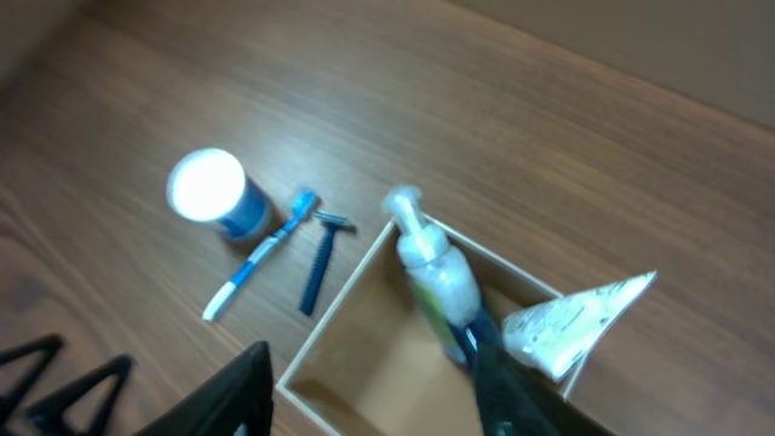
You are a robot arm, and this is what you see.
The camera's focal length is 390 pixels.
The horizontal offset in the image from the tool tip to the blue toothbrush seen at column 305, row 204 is 0.093 m to the left.
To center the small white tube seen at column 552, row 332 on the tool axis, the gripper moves 0.107 m to the right and 0.099 m down.
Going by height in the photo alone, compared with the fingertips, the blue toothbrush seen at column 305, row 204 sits higher.
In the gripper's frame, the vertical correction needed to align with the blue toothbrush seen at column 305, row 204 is 0.106 m down.
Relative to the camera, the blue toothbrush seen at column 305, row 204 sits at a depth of 0.459 m.
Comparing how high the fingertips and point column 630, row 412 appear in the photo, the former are higher.
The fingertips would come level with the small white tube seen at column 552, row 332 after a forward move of 0.125 m.
